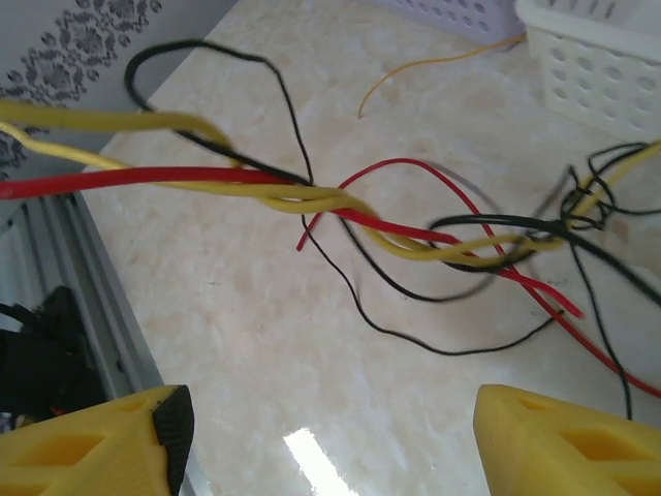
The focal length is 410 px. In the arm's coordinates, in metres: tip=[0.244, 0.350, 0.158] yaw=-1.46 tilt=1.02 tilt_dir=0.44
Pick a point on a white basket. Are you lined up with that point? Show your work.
White basket: at (597, 47)
Where the gripper would land if it went straight down: (463, 438)
Error right in the image ≈ 0.096 m
Error up in the image ≈ 0.146 m
Image right, in the arm's axes = (cos(yaw), sin(yaw)) = (cos(-1.46), sin(-1.46)) = (0.111, -0.994)
Image up, in the arm's axes = (-sin(yaw), cos(yaw)) = (0.994, 0.111)
Move = error right * image right + error up * image up = 0.096 * (0.111, -0.994) + 0.146 * (0.994, 0.111) = (0.156, -0.079) m
New position = tip + move = (0.244, 0.350) + (0.156, -0.079) = (0.400, 0.271) m
Length of the move = sqrt(0.156^2 + (-0.079)^2) = 0.175 m
Lined up (within 0.02 m)? 0.175 >= 0.02, so no
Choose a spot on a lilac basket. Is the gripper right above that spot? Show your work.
Lilac basket: at (482, 21)
Where the gripper would land if it went straight down: (463, 438)
Error right in the image ≈ 0.060 m
Error up in the image ≈ 0.252 m
Image right, in the arm's axes = (cos(yaw), sin(yaw)) = (cos(-1.46), sin(-1.46)) = (0.111, -0.994)
Image up, in the arm's axes = (-sin(yaw), cos(yaw)) = (0.994, 0.111)
Move = error right * image right + error up * image up = 0.060 * (0.111, -0.994) + 0.252 * (0.994, 0.111) = (0.257, -0.032) m
New position = tip + move = (0.244, 0.350) + (0.257, -0.032) = (0.501, 0.318) m
Length of the move = sqrt(0.257^2 + (-0.032)^2) = 0.259 m
Lined up (within 0.02 m)? 0.259 >= 0.02, so no
